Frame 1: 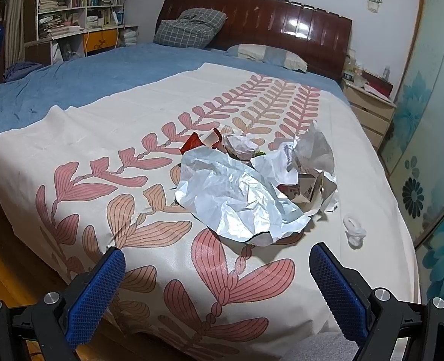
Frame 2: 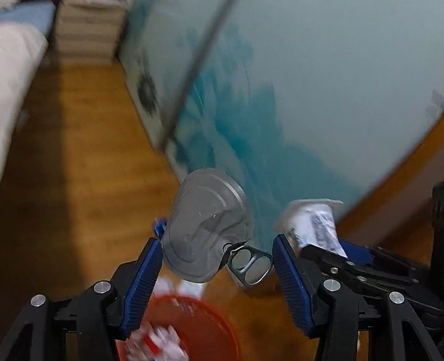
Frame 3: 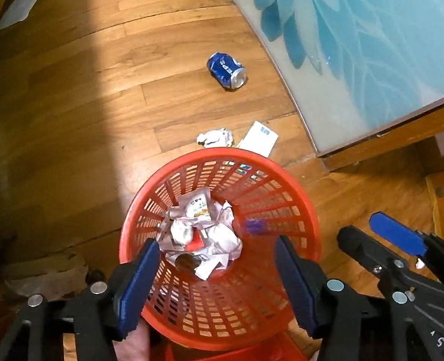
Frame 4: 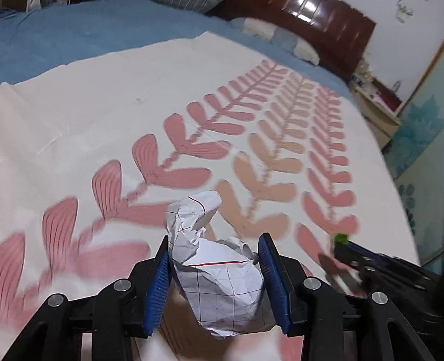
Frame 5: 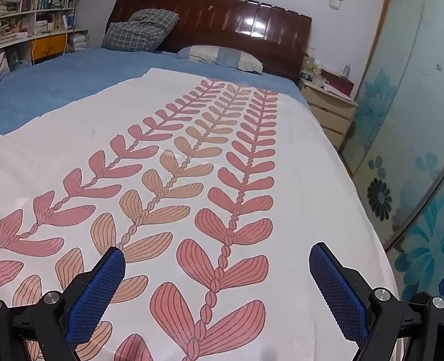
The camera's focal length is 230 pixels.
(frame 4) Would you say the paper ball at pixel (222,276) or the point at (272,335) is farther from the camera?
point at (272,335)

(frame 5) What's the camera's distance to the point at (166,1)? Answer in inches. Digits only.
62.3

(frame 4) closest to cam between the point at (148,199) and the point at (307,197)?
point at (148,199)

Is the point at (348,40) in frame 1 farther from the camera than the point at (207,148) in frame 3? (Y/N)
Y

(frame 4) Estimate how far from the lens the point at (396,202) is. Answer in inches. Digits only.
16.9

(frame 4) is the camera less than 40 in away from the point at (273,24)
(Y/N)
N

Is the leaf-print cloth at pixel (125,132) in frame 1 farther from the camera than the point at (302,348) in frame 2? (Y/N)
N

